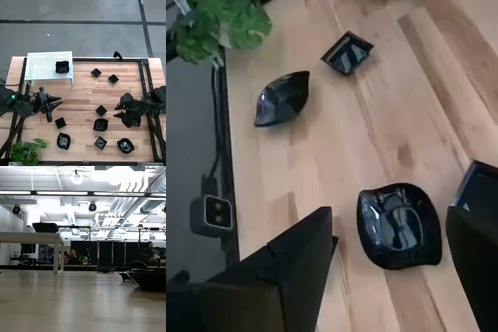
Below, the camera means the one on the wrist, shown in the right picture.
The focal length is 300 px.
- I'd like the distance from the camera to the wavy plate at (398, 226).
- 31.0 centimetres
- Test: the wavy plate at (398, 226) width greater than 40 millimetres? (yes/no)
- yes
